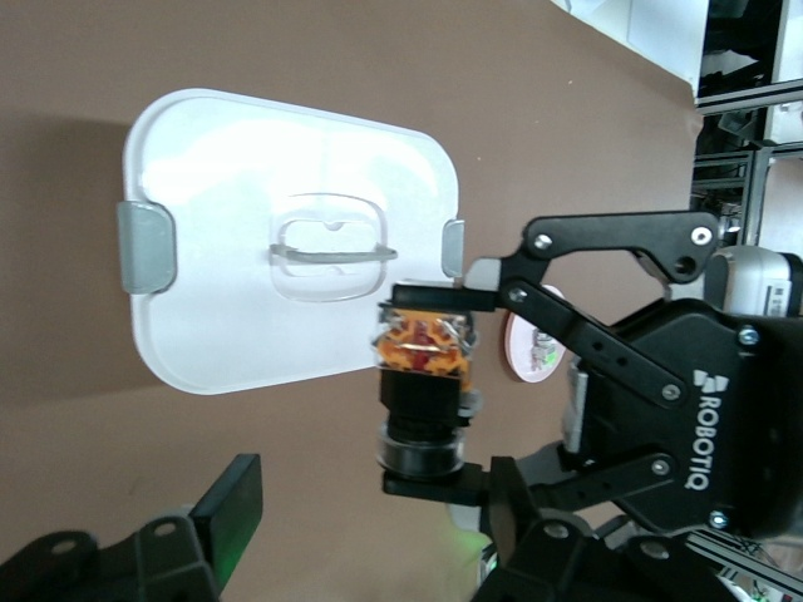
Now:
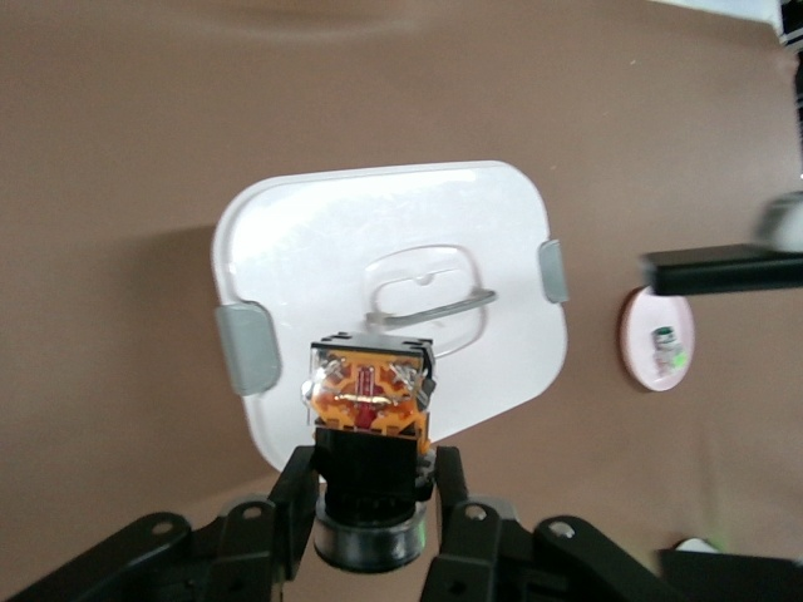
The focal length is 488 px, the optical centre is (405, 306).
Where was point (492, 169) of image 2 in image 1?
[420, 141]
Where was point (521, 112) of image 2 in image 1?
[461, 98]
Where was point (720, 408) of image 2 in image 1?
hidden
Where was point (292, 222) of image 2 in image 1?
[215, 138]
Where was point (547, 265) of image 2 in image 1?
[449, 241]
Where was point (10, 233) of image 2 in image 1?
out of view
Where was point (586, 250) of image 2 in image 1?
[492, 241]
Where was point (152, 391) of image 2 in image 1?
[30, 278]
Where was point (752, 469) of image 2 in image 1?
hidden
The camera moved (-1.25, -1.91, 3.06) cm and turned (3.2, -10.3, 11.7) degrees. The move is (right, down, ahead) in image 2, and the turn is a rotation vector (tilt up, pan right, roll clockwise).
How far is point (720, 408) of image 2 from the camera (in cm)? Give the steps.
In image 1: hidden, so can't triangulate
Estimated depth: about 94.7 cm
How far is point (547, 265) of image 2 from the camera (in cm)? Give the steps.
In image 1: (449, 241)
Lens distortion: small
With the camera's turn undone = (449, 241) rotated by (-3.2, 10.3, -11.7) degrees = (527, 250)
Disparity in x = 527 - 547 = -20 px
Pixels from centre = 527 - 405 = 122 px
Depth = (focal length * move right - pixels from centre * move ahead) / disparity = (488 * (-1.25) - 122 * 3.06) / (-20) = (-610 - 373.32) / (-20) = -983.32 / (-20) = 49.2 cm
